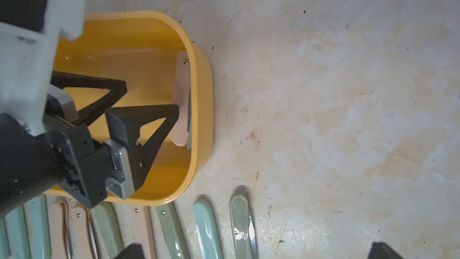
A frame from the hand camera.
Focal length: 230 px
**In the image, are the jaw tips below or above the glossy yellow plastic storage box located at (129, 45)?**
Below.

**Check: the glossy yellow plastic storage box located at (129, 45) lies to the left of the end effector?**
Yes.

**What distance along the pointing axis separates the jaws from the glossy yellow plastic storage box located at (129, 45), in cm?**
21.2 cm.

